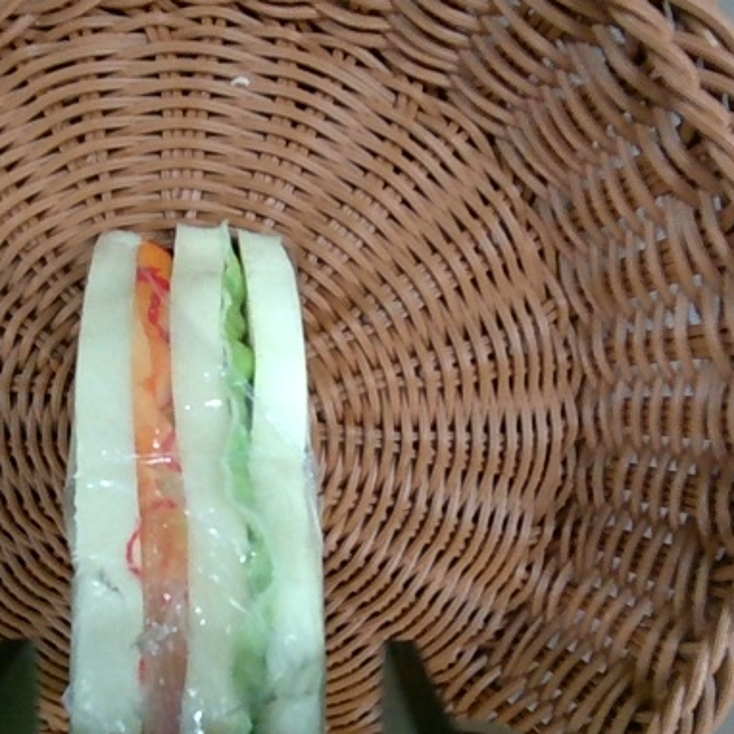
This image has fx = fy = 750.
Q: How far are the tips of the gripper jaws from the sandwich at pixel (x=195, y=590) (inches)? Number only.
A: 1.5
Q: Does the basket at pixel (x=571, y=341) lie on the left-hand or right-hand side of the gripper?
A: right
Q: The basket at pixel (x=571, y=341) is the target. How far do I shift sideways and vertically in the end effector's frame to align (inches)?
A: right by 3.7; up by 2.7
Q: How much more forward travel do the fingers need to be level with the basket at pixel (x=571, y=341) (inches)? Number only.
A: 2.0
